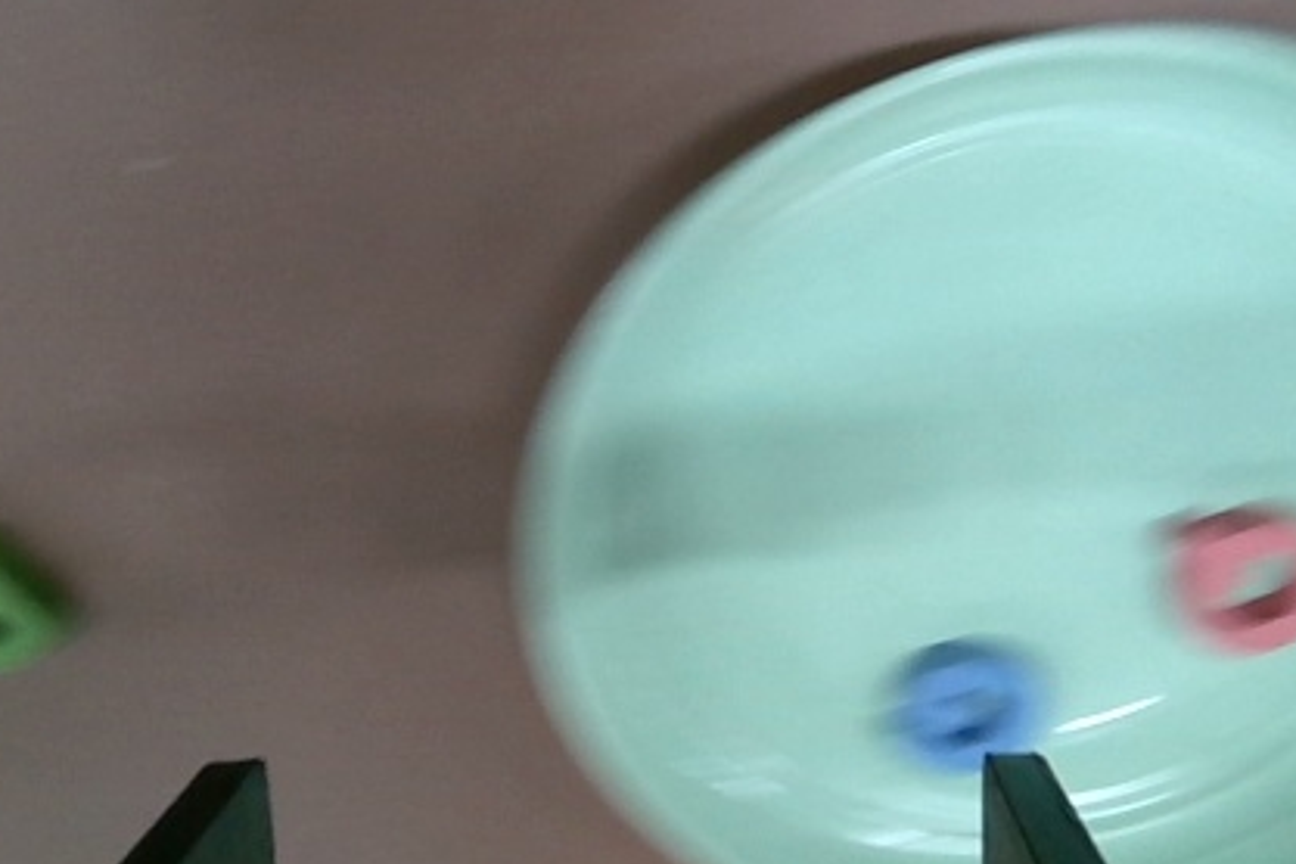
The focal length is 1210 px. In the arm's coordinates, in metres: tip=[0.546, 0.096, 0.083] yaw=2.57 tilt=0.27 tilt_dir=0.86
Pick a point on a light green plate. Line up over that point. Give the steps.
Light green plate: pixel (1076, 293)
Where the gripper would land: (661, 490)
Offset right in the picture: about 0.078 m
Offset up in the picture: about 0.039 m
Picture right, in the arm's axes = (cos(yaw), sin(yaw)) = (cos(2.57), sin(2.57)) = (-0.841, 0.541)
Picture up, in the arm's axes = (-sin(yaw), cos(yaw)) = (-0.541, -0.841)
Move = offset right * picture right + offset up * picture up = 0.078 * (-0.841, 0.541) + 0.039 * (-0.541, -0.841) = (-0.087, 0.009) m
Target = tip + move = (0.546, 0.096) + (-0.087, 0.009) = (0.459, 0.105) m
Length of the move = sqrt((-0.087)^2 + 0.009^2) = 0.087 m
Lined up before moving (within 0.02 m)? 0.087 >= 0.02, so no
